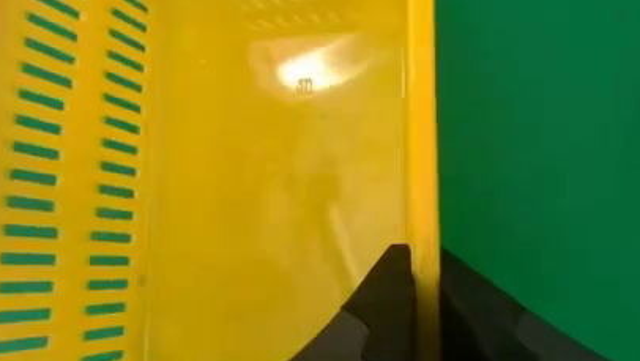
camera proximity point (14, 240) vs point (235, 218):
point (14, 240)
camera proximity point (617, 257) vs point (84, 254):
point (617, 257)
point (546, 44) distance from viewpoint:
14 cm
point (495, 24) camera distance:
15 cm
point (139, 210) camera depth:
16 cm
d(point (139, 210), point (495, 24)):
12 cm
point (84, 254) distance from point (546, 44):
14 cm
